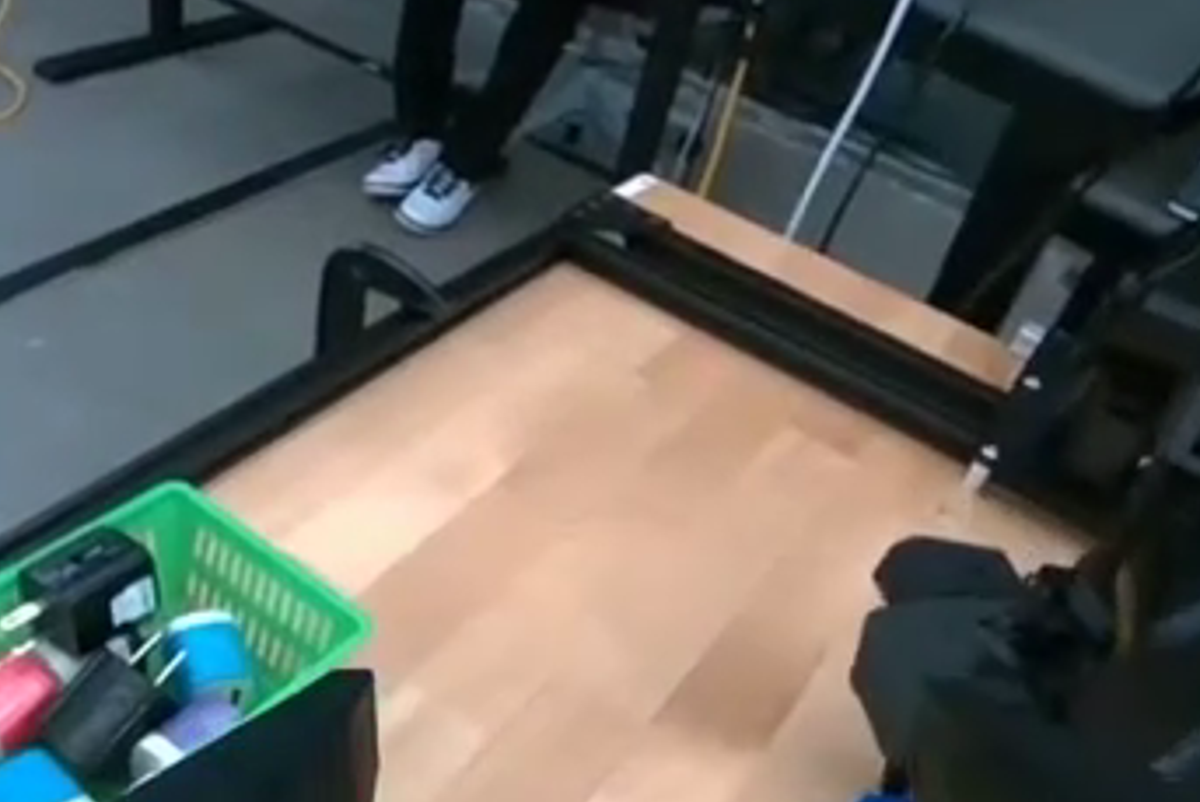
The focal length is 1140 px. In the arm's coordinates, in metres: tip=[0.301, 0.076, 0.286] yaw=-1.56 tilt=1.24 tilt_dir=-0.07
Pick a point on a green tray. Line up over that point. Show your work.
Green tray: pixel (225, 569)
Going straight down, the gripper lands: below the picture
Error right in the picture ≈ -0.083 m
Error up in the picture ≈ 0.274 m
Picture right, in the arm's axes = (cos(yaw), sin(yaw)) = (cos(-1.56), sin(-1.56)) = (0.011, -1.000)
Picture up, in the arm's axes = (-sin(yaw), cos(yaw)) = (1.000, 0.011)
Move = error right · picture right + error up · picture up = -0.083 · (0.011, -1.000) + 0.274 · (1.000, 0.011) = (0.273, 0.086) m
New position = tip + move = (0.301, 0.076) + (0.273, 0.086) = (0.574, 0.162) m
Length of the move = √(0.273² + 0.086²) = 0.286 m
Lined up to begin with (within 0.02 m)? 0.286 ≥ 0.02, so no
